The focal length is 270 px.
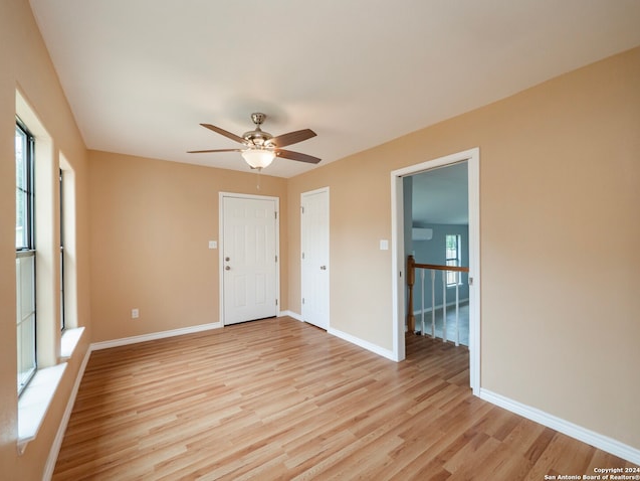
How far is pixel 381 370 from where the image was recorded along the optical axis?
2.85 meters

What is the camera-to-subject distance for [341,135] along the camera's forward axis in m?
2.97

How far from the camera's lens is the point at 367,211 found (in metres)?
3.43

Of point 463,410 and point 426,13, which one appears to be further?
point 463,410

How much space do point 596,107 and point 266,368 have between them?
3.43 m

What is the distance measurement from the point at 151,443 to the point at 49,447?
53 cm

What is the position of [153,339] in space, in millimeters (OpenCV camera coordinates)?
(-2272, 1348, 3730)

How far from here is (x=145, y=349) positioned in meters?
3.41

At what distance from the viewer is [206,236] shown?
13.6ft

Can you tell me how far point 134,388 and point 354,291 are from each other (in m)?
2.52

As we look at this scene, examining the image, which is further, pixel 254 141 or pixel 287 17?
pixel 254 141

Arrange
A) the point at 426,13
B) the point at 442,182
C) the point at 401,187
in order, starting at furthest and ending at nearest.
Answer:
the point at 442,182 → the point at 401,187 → the point at 426,13

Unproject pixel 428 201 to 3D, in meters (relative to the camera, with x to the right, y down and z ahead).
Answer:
(2.14, -0.76, 5.40)

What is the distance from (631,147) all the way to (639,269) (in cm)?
74

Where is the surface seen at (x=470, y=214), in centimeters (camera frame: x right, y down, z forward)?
(133, -23, 242)

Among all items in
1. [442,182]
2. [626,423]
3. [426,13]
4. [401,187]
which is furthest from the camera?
[442,182]

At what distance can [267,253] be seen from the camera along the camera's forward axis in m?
4.72

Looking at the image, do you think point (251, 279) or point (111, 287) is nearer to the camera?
point (111, 287)

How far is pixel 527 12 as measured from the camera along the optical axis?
4.62 feet

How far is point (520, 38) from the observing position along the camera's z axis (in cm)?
158

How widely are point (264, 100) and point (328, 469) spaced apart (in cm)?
261

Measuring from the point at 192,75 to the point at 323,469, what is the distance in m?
2.66

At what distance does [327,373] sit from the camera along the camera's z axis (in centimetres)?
279
